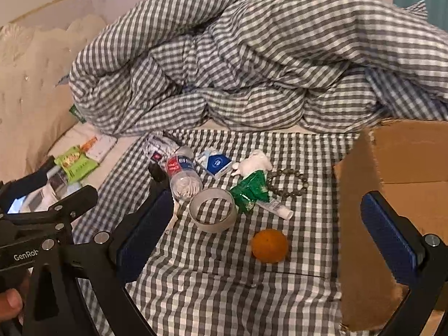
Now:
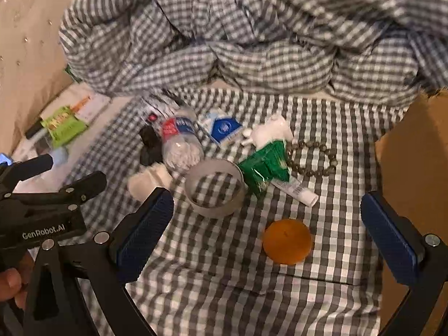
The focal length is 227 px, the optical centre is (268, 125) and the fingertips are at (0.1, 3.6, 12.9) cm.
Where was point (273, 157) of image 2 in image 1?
[256, 183]
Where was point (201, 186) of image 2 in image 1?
[202, 209]
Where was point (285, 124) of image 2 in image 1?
[265, 156]
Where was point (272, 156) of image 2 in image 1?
[255, 183]
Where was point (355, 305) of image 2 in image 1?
[326, 291]
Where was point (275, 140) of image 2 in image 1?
[257, 170]
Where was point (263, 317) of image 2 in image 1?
[255, 303]
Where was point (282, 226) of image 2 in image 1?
[265, 235]
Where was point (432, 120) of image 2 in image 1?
[370, 147]
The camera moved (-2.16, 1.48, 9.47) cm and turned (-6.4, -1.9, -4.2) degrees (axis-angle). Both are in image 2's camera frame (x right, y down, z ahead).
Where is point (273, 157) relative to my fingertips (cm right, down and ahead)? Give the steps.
Match in image 1: (256, 183)
Lens distortion: too large to triangulate
Depth by eye: about 30.9 cm
Right of the camera = (x - centre x) * depth / focal length = (273 - 268) * 30.9 / 227 = 0.7 cm
Down from the camera = (y - centre y) * depth / focal length = (157 - 125) * 30.9 / 227 = 4.4 cm
From the fingertips = (right, down, depth) - fingertips = (0.7, 4.4, 30.9) - (0.1, 3.6, 12.9) = (0.6, 0.8, 18.0) cm
Would the fingertips close on that exact spot? no
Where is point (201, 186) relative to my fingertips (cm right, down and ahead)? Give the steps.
Match in image 1: (202, 209)
Lens distortion: too large to triangulate
Depth by eye: about 31.3 cm
Right of the camera: about -9.8 cm
Down from the camera: about 9.0 cm
From the fingertips = (right, down, depth) - fingertips = (-9.8, 9.0, 31.3) - (0.1, 3.6, 12.9) = (-9.9, 5.4, 18.4) cm
Would the fingertips close on that exact spot? no
